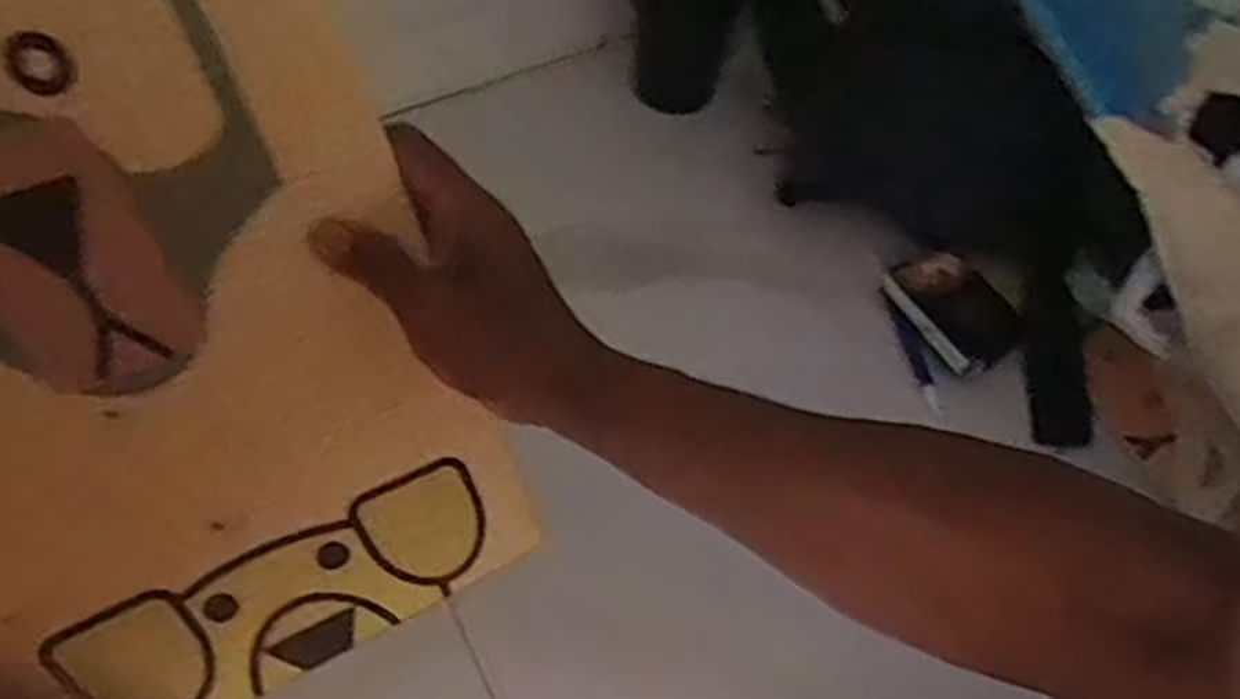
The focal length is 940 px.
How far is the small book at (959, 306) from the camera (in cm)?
66.2
